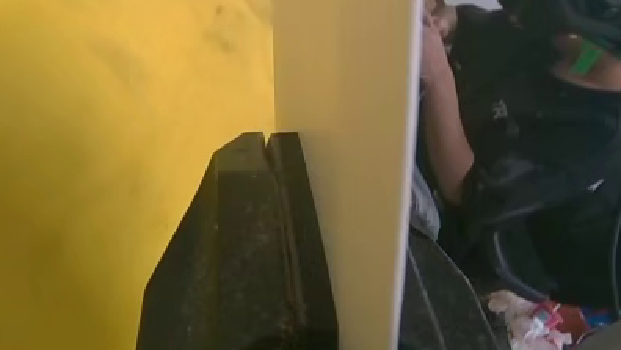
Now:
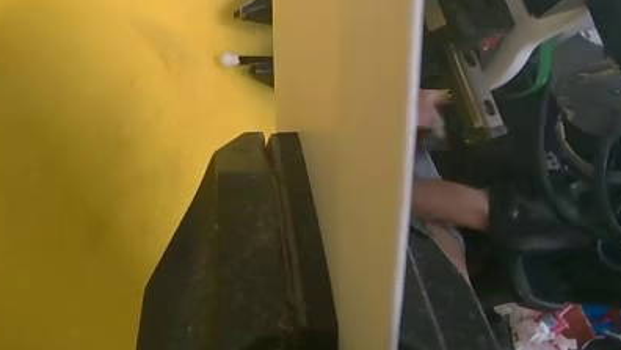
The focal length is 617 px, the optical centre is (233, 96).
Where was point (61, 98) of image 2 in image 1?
[18, 119]
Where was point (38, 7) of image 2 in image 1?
out of view
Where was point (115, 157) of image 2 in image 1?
[73, 174]
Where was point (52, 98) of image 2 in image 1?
[9, 120]
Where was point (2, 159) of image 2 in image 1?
out of view
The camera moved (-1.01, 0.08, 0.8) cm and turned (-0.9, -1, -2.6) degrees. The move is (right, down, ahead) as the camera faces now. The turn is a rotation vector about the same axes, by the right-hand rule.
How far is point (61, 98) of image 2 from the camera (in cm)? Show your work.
In image 1: (18, 119)
Lens distortion: small
With the camera's turn undone = (18, 119) rotated by (0.9, 1, 2.6) degrees = (29, 100)
Parallax in x = 29 - 61 = -32 px
Pixels from centre = 29 - 233 = -204 px
Depth = (focal length * move right - pixels from centre * move ahead) / parallax = (617 * (-1.01) - (-204) * 0.8) / (-32) = (-623.17 - (-163.2)) / (-32) = -459.97 / (-32) = 14.4 cm
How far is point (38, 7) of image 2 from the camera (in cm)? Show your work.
In image 1: out of view, so can't triangulate
Depth ≈ 14.6 cm
